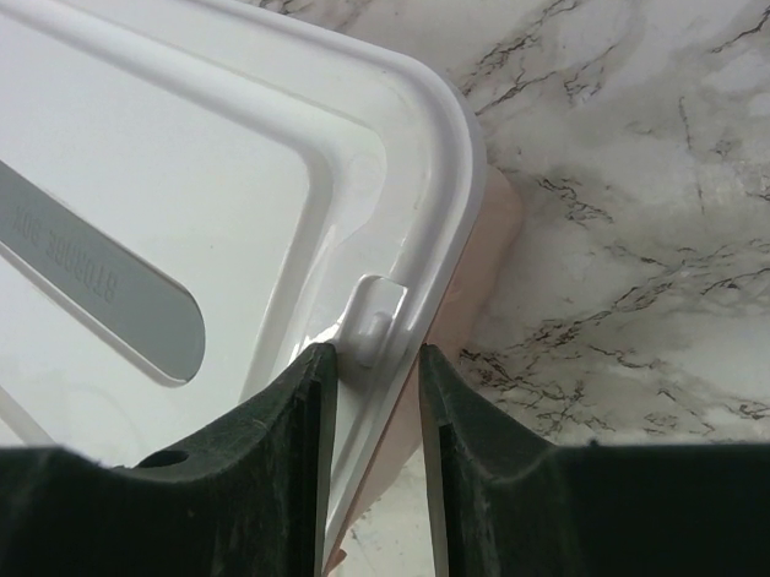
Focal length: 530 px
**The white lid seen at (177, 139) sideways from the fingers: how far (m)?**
left: 0.066 metres

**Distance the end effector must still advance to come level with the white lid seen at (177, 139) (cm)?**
around 6.7 centimetres

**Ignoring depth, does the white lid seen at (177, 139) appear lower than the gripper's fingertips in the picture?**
no

